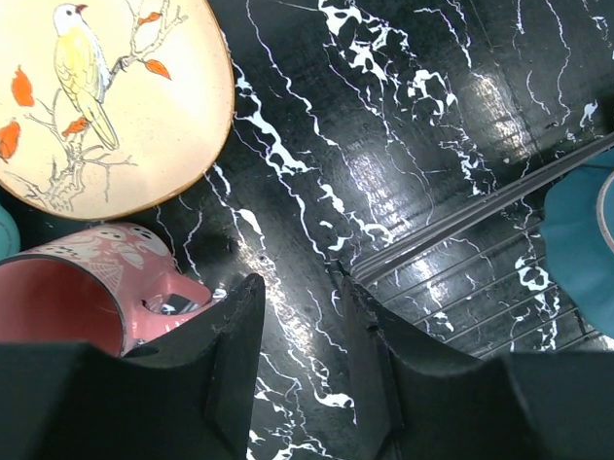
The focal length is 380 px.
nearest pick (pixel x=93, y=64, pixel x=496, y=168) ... Pixel x=93, y=64
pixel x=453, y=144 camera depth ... 32.2 centimetres
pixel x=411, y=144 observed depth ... 31.9 centimetres
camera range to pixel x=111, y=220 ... 31.1 centimetres
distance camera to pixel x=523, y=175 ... 33.1 centimetres
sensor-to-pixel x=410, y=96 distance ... 31.2 centimetres
